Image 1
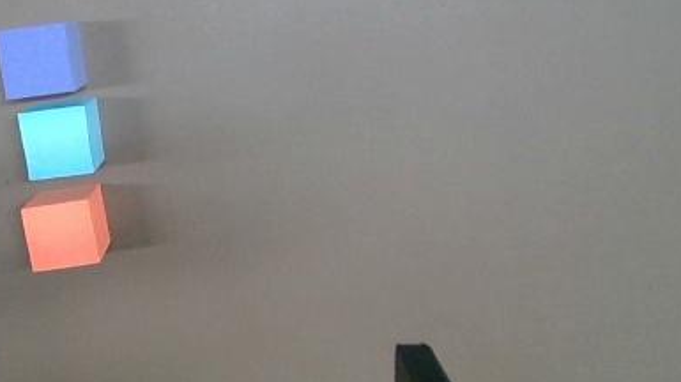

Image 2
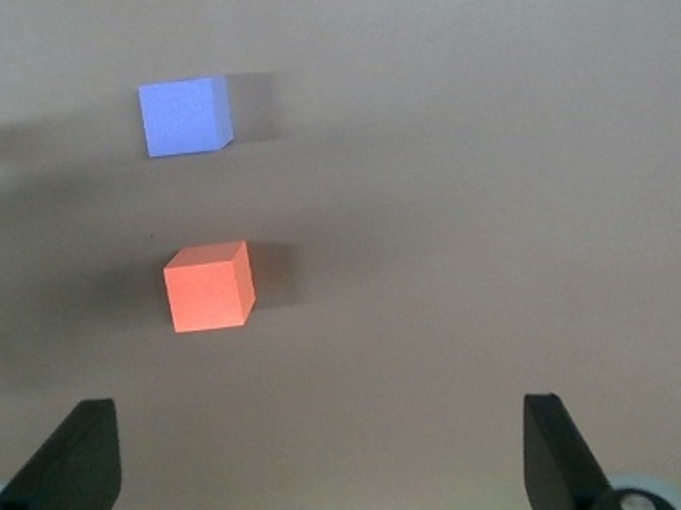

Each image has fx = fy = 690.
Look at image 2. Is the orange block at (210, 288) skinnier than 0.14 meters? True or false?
True
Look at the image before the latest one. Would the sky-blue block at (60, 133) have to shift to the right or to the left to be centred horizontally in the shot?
right
